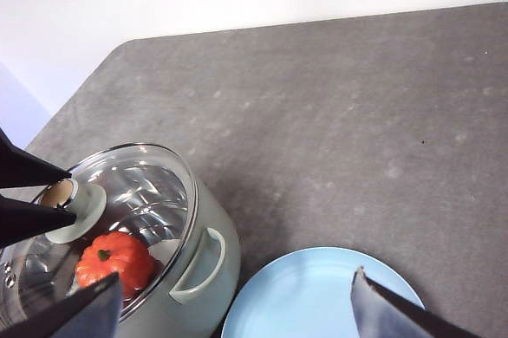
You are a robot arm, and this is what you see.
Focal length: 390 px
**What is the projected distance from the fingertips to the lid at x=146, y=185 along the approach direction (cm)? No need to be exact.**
The lid at x=146, y=185: 34 centimeters.

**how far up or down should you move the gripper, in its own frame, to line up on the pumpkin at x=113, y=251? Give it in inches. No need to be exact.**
The TCP, moving up or down in the end effector's frame to center on the pumpkin at x=113, y=251, needs to go 5 inches down.

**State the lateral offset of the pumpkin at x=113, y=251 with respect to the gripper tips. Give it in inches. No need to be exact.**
Roughly 5 inches to the left for the pumpkin at x=113, y=251.

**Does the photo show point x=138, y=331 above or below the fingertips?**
In the photo, point x=138, y=331 is below the fingertips.

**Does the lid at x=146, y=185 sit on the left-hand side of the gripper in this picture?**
Yes.

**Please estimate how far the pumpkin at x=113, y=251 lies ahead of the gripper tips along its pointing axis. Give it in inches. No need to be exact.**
Roughly 10 inches ahead of the tips.

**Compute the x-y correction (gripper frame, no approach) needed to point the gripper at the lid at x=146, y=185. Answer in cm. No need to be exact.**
To center the lid at x=146, y=185 on the tool axis, the gripper moves 11 centimeters to the left and 8 centimeters down.

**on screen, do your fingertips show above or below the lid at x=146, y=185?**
The fingertips appear below the lid at x=146, y=185 in the camera image.

